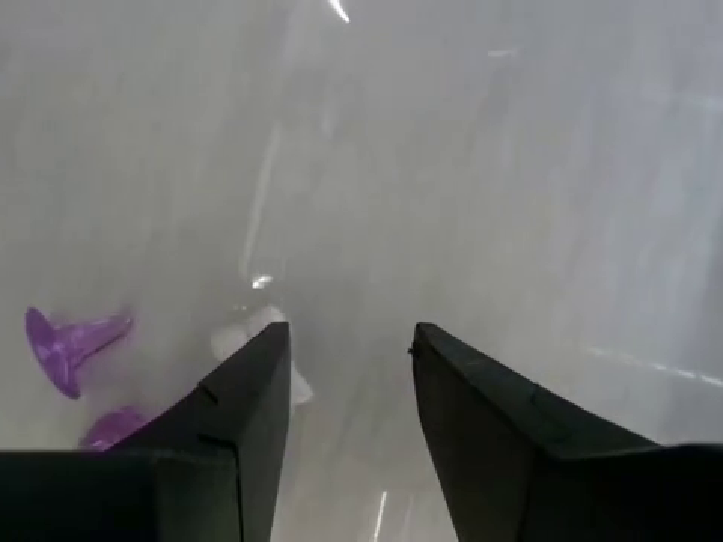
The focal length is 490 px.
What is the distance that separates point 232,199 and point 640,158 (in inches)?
4.47

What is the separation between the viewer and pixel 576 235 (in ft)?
0.453

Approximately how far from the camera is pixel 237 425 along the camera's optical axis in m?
0.062

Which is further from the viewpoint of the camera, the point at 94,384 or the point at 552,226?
the point at 552,226

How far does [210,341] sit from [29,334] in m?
0.045

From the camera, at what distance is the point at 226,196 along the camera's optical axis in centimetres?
12.6

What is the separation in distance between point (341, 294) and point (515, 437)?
0.067 m

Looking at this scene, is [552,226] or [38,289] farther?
[552,226]

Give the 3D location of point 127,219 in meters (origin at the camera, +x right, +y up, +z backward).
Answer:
(-0.060, 0.013, -0.121)

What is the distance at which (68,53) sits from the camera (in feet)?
0.407

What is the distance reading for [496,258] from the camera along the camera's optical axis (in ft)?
0.440

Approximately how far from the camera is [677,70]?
0.148 m

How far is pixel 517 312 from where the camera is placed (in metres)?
0.133

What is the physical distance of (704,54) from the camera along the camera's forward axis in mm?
150

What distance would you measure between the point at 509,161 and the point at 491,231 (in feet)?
0.067

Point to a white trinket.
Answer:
[232, 339]

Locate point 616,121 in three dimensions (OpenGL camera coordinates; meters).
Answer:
(0.071, 0.042, -0.144)
